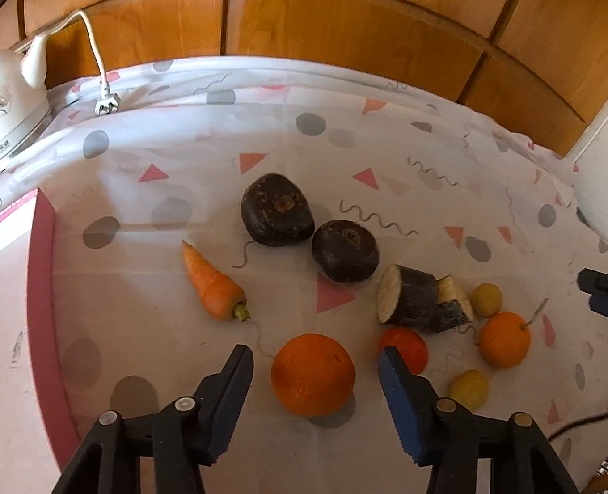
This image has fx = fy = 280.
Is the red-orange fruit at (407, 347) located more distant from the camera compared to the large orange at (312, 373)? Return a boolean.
true
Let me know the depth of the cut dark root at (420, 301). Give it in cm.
That's 14.0 cm.
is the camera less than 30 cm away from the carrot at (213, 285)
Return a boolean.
true
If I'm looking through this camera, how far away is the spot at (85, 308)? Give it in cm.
The depth is 12.6 cm.
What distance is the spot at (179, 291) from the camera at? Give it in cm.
The depth is 14.7 cm.
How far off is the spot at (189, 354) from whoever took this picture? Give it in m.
0.128 m or so.
